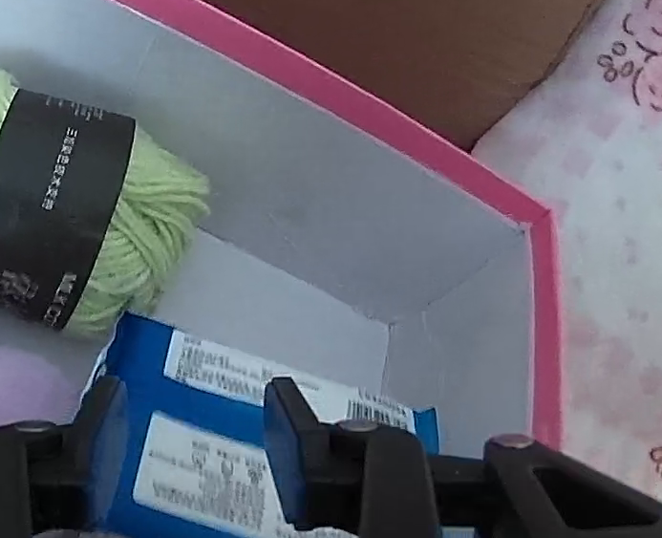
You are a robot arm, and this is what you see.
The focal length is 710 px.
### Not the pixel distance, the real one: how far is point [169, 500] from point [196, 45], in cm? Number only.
14.9

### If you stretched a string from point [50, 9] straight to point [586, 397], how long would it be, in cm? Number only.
29.7

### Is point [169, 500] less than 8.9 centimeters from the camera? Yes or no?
No

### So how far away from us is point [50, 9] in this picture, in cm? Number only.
22.7

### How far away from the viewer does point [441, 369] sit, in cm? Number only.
29.1

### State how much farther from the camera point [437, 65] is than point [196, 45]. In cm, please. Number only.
9.8

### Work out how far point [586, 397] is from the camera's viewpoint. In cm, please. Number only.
33.8

